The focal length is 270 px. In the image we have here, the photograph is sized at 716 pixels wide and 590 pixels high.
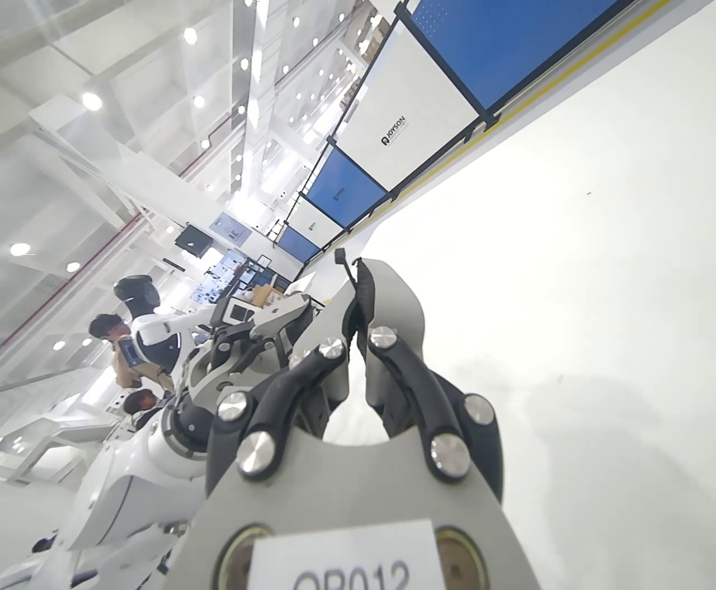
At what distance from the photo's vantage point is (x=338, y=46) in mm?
5719

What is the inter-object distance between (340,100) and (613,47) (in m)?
5.775

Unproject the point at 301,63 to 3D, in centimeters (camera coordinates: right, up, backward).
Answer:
(-138.2, 496.5, -564.9)

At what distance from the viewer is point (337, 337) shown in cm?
9.5

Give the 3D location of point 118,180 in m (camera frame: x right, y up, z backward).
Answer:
(-3.602, 1.502, -3.648)

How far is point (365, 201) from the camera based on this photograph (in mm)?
3478

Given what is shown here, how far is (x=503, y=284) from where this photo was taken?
0.252 m

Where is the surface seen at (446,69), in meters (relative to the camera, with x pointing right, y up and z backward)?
(0.648, 1.639, -1.926)

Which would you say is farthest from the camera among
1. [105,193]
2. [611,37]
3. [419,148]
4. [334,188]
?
[105,193]

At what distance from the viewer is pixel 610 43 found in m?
1.309

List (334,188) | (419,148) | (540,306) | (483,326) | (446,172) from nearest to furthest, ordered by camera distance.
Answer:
(540,306), (483,326), (446,172), (419,148), (334,188)

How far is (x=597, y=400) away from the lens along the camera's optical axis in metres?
0.147

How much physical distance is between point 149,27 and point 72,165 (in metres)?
2.347

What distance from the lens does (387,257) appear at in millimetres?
550

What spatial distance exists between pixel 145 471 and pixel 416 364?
273 millimetres

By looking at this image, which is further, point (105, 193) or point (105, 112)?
point (105, 193)

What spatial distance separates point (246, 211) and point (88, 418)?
484.2 cm

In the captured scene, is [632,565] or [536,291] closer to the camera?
[632,565]

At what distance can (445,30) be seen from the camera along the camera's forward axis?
1.749 metres

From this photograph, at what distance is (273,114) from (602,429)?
7180mm

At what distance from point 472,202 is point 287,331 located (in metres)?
0.338

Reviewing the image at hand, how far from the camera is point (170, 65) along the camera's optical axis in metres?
4.078

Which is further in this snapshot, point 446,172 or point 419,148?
point 419,148
